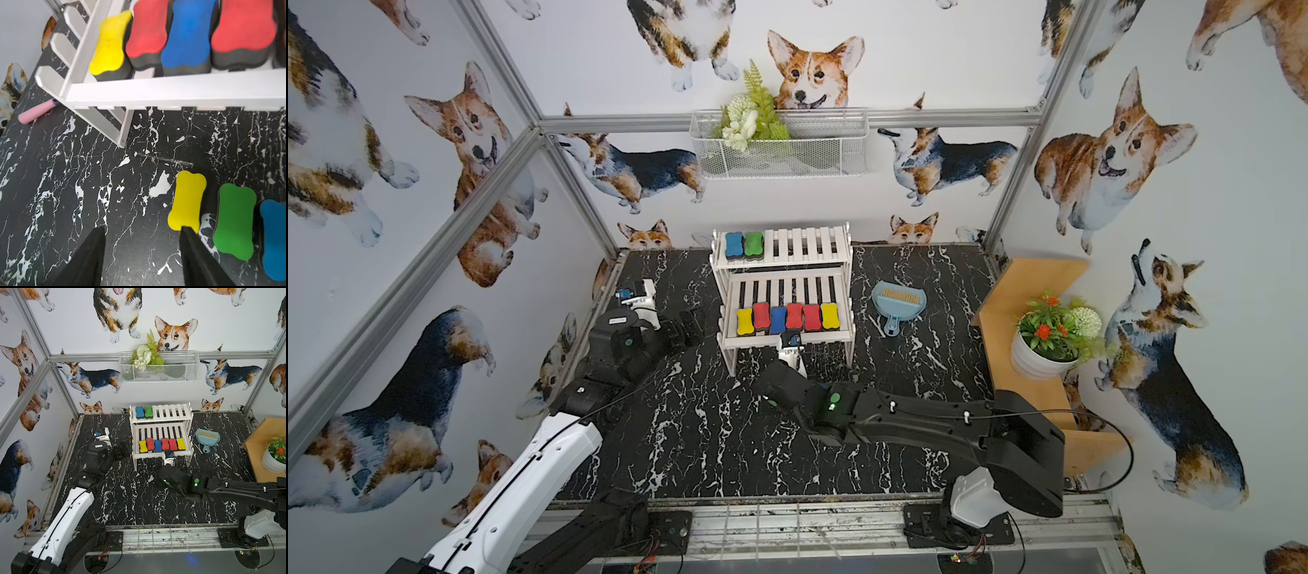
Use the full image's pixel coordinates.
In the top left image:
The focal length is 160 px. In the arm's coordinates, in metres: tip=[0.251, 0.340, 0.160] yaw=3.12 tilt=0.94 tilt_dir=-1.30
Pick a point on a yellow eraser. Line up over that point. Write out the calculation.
Yellow eraser: pixel (188, 199)
Where the gripper would land: (180, 227)
Error right in the picture ≈ 0.011 m
Error up in the picture ≈ 0.030 m
Picture right, in the arm's axes = (cos(yaw), sin(yaw)) = (cos(3.12), sin(3.12)) = (-1.000, 0.022)
Picture up, in the arm's axes = (-sin(yaw), cos(yaw)) = (-0.022, -1.000)
Move = error right * picture right + error up * picture up = 0.011 * (-1.000, 0.022) + 0.030 * (-0.022, -1.000) = (-0.012, -0.030) m
New position = tip + move = (0.251, 0.340) + (-0.012, -0.030) = (0.239, 0.310) m
Length of the move = sqrt((-0.012)^2 + (-0.030)^2) = 0.032 m
Lined up already (within 0.02 m)? 0.032 >= 0.02, so no
